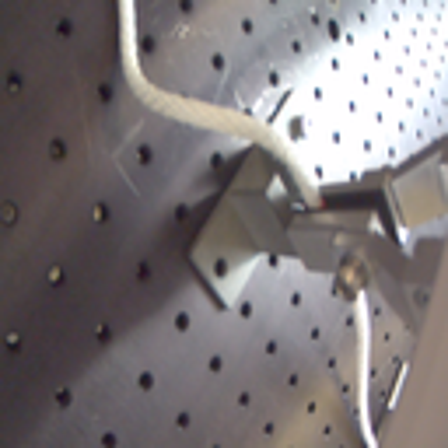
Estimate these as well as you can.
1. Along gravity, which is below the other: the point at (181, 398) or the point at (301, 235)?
The point at (181, 398)
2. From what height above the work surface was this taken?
Around 13.6 centimeters
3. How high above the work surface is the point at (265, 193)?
Around 2.8 centimeters
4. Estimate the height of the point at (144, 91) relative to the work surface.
Around 1.5 centimeters
